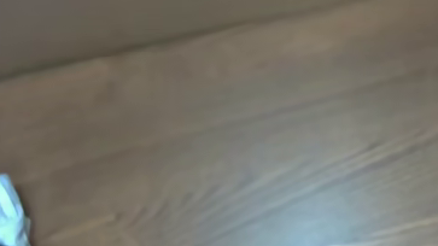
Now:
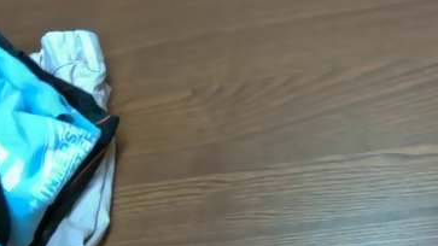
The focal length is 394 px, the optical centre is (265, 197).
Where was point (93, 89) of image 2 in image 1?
[15, 240]
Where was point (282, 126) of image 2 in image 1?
[207, 242]
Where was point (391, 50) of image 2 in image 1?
[295, 153]
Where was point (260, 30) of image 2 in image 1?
[172, 142]
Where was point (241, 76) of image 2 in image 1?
[162, 193]
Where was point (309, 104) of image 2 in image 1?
[229, 216]
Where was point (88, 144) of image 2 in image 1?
out of view
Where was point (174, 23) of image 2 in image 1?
[85, 139]
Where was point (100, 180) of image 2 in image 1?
out of view
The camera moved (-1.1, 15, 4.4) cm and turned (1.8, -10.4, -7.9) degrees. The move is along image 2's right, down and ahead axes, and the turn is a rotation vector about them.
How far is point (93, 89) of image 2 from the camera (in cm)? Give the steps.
Match in image 1: (15, 240)
Lens distortion: small
Without the rotation = (15, 240) rotated by (-1.8, 10.4, 7.9) degrees = (101, 221)
Shift in y = 221 - 89 = 132 px
Pixels from centre = 221 - 197 = 24 px
Depth = (focal length * move down - pixels from centre * move ahead) / shift = (394 * 15 - 24 * 4.4) / 132 = (5910 - 105.6) / 132 = 5804.4 / 132 = 44.0 cm
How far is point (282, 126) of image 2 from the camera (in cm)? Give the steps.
Match in image 1: (207, 242)
Lens distortion: small
Without the rotation = (207, 242) rotated by (-1.8, 10.4, 7.9) degrees = (272, 251)
Shift in y = 251 - 126 = 125 px
Pixels from centre = 251 - 197 = 54 px
Depth = (focal length * move down - pixels from centre * move ahead) / shift = (394 * 15 - 54 * 4.4) / 125 = (5910 - 237.6) / 125 = 5672.4 / 125 = 45.4 cm
